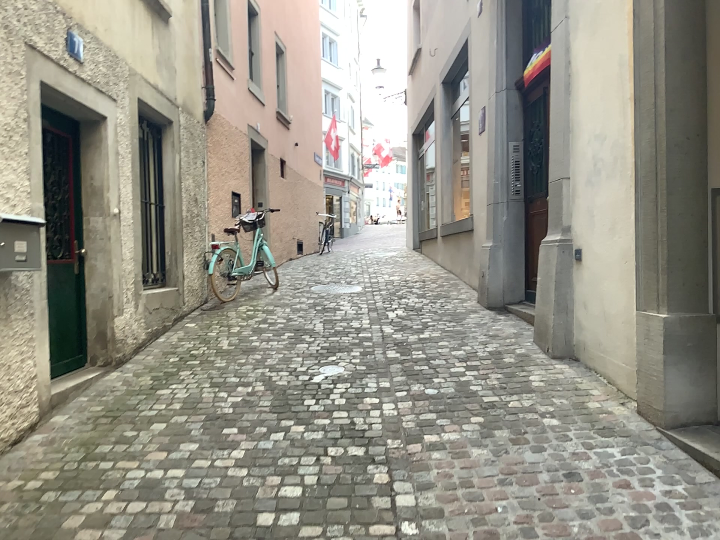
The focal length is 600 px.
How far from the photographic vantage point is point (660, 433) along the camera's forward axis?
3039 millimetres

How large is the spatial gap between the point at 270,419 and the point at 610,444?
6.00 feet

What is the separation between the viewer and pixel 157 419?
3.48m

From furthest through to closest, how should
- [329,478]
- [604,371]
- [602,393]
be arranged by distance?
[604,371]
[602,393]
[329,478]

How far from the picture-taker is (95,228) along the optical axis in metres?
4.52

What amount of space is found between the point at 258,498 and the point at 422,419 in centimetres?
116

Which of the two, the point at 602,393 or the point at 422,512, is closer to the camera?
the point at 422,512

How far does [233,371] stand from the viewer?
4422mm

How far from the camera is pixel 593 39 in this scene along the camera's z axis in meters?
4.06

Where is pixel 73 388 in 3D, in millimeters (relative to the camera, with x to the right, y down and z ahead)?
(-1867, 783, 3979)

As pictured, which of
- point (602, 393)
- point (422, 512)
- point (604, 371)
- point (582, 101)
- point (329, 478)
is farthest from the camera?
point (582, 101)

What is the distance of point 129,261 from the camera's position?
15.8 ft

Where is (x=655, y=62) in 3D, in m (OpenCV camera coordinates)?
(1.58, -1.09, 3.14)

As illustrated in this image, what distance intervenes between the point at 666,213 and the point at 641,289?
428 mm

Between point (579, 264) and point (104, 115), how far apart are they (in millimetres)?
3666

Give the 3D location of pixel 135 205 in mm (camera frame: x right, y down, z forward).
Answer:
(-1826, -541, 4992)

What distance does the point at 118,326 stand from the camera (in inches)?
182

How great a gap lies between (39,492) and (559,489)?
2265 mm

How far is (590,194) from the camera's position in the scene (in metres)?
4.09

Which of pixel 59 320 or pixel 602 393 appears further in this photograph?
pixel 59 320

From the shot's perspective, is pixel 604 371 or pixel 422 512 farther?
pixel 604 371

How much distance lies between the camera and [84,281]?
4.50m

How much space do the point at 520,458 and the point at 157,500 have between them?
1665 millimetres
